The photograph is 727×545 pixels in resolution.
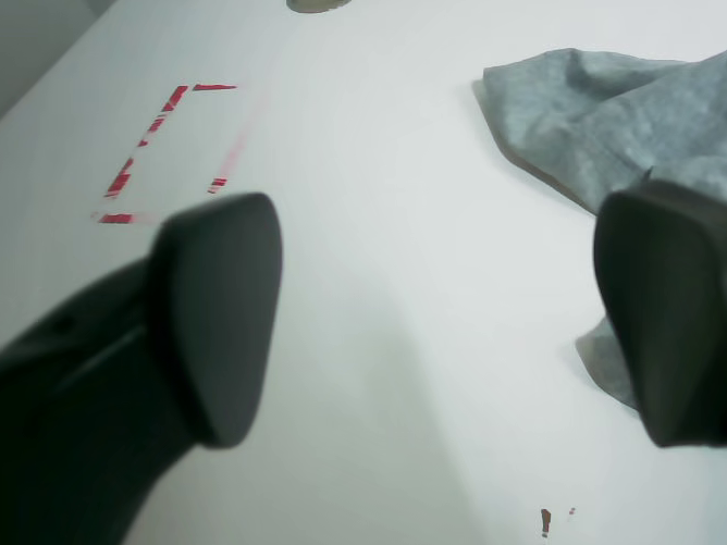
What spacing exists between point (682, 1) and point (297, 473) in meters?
0.460

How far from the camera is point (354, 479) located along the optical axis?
0.853 ft

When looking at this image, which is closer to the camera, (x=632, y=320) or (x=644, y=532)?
(x=632, y=320)

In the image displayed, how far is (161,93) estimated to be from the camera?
520 millimetres

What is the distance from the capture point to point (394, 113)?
0.430 meters

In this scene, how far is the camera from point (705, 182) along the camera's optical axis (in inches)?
11.01

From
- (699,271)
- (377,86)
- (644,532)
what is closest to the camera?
(699,271)

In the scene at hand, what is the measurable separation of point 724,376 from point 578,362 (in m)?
0.206

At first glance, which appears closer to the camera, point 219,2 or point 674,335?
point 674,335

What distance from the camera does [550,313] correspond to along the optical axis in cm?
28.6

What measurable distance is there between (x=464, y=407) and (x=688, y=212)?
206 mm

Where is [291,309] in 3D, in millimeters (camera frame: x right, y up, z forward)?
(-37, -20, 332)

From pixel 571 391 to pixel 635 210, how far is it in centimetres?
18.9

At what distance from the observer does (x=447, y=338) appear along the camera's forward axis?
29.3 cm

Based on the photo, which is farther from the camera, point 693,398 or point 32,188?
point 32,188

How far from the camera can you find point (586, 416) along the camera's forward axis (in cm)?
24.8

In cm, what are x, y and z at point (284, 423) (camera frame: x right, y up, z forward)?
(-3.5, -7.1, 28.7)

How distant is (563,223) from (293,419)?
17.8cm

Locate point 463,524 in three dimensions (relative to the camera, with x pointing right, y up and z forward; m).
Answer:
(0.040, -0.101, 0.234)

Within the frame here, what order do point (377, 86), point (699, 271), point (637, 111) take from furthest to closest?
point (377, 86) → point (637, 111) → point (699, 271)

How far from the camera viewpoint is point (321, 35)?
0.533 metres

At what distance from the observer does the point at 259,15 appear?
0.583m

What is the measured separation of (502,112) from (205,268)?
0.327m
